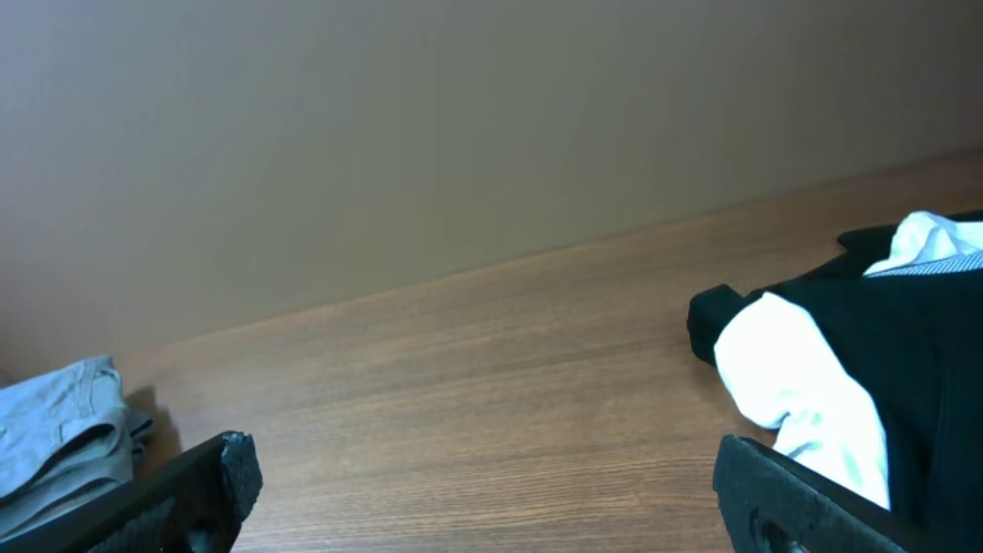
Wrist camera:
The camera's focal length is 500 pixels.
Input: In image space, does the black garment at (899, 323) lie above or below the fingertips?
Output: above
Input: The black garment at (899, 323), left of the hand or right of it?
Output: right
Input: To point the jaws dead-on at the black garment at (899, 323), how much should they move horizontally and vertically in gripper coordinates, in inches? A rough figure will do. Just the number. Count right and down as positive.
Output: 10, 4
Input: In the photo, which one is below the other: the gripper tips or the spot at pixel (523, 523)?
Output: the spot at pixel (523, 523)
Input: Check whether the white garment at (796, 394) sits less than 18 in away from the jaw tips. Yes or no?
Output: yes
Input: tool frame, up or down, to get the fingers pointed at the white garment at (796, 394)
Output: down
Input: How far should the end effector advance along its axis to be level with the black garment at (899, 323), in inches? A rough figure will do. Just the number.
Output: 8
